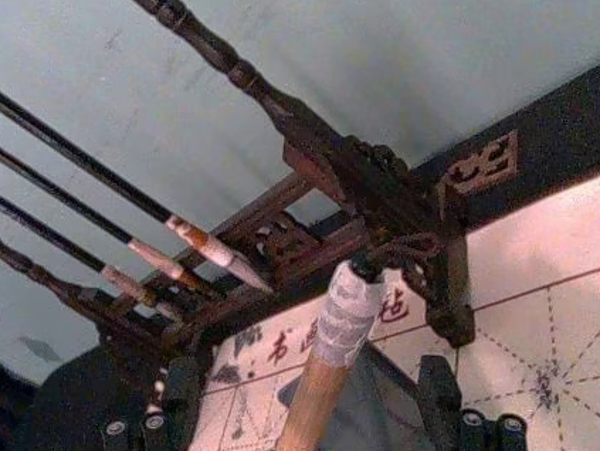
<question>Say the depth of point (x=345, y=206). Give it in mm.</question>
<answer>It's 280 mm away.</answer>
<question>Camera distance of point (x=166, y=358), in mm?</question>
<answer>It's about 435 mm away.</answer>
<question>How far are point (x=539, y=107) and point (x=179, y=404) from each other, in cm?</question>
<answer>Roughly 28.8 cm.</answer>
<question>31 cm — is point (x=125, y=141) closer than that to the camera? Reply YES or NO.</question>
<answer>NO</answer>
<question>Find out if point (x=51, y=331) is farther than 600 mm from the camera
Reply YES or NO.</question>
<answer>YES</answer>
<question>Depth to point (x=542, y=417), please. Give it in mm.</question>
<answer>228 mm from the camera.</answer>
